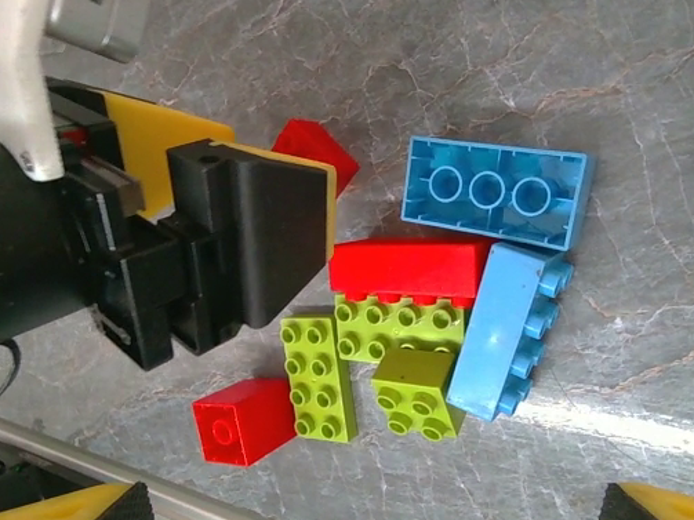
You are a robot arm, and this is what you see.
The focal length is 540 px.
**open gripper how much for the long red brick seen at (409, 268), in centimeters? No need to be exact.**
2 cm.

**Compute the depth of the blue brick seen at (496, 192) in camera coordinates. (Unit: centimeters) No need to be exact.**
20 cm.

